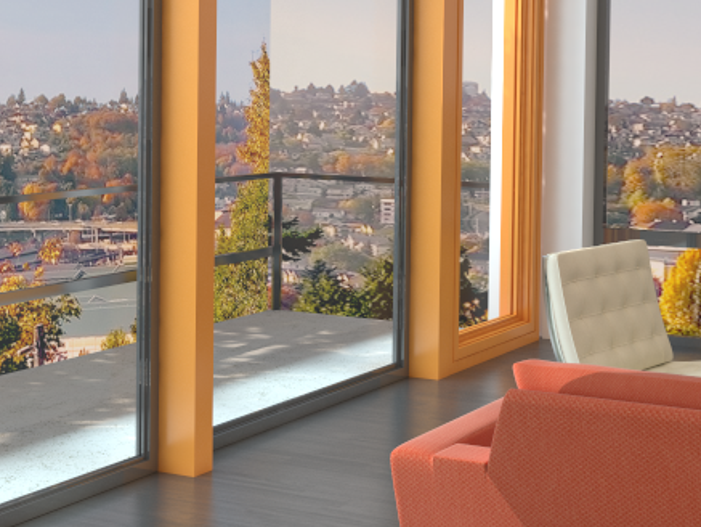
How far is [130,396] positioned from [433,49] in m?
2.47

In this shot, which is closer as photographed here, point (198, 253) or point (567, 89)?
point (198, 253)

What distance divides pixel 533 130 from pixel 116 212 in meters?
3.33

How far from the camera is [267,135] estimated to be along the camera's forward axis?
19.6 feet

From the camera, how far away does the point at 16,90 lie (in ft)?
15.5

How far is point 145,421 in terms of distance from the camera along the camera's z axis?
5422 millimetres

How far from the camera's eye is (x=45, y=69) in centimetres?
483

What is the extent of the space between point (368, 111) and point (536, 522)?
3.77 m

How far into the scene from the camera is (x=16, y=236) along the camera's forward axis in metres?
4.79

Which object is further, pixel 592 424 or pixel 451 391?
pixel 451 391

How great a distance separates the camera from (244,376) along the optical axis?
235 inches

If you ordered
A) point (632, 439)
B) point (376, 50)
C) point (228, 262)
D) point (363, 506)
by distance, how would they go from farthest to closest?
point (376, 50)
point (228, 262)
point (363, 506)
point (632, 439)

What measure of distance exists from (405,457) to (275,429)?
9.43ft

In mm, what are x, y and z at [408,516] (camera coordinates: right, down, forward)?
(135, 572, 3313)

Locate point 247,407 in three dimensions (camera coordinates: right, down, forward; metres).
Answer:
(-0.42, 0.59, 6.02)

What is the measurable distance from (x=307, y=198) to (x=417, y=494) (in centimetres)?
312

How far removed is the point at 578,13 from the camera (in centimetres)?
786

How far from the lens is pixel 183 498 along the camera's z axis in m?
5.14

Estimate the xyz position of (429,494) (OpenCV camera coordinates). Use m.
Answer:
(0.18, 0.52, 3.26)

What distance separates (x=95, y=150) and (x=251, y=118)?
3.11ft

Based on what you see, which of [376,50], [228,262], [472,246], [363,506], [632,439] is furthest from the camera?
[472,246]

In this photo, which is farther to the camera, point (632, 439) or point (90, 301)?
point (90, 301)

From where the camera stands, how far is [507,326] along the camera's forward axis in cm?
784
